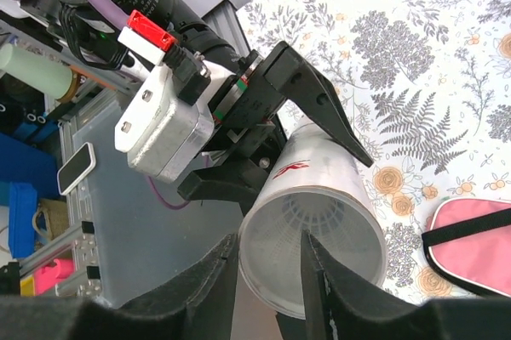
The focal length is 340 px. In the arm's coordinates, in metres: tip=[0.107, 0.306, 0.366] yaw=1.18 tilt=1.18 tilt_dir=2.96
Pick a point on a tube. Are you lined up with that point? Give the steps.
Tube: at (108, 7)
Spot straight below the gripper: (296, 247)
Error right in the image ~ -0.039 m
Error up in the image ~ 0.090 m
Image right, in the arm's axes = (cos(yaw), sin(yaw)) = (cos(1.18), sin(1.18)) = (0.381, 0.925)
Image up, in the arm's axes = (-sin(yaw), cos(yaw)) = (-0.925, 0.381)
Move = error right * image right + error up * image up = -0.039 * (0.381, 0.925) + 0.090 * (-0.925, 0.381) = (-0.098, -0.002) m
New position = tip + move = (0.107, 0.306) + (-0.098, -0.002) = (0.009, 0.304) m
Length of the move = sqrt((-0.098)**2 + (-0.002)**2) = 0.098 m
Lined up (within 0.02 m)? 0.098 >= 0.02, so no
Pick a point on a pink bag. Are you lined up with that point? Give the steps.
Pink bag: at (483, 244)
Spot straight below the gripper: (296, 247)
Error right in the image ~ 0.108 m
Error up in the image ~ 0.028 m
Image right, in the arm's axes = (cos(yaw), sin(yaw)) = (cos(1.18), sin(1.18)) = (0.381, 0.925)
Image up, in the arm's axes = (-sin(yaw), cos(yaw)) = (-0.925, 0.381)
Move = error right * image right + error up * image up = 0.108 * (0.381, 0.925) + 0.028 * (-0.925, 0.381) = (0.015, 0.111) m
New position = tip + move = (0.107, 0.306) + (0.015, 0.111) = (0.122, 0.417) m
Length of the move = sqrt(0.015**2 + 0.111**2) = 0.112 m
Lined up (within 0.02 m)? 0.112 >= 0.02, so no
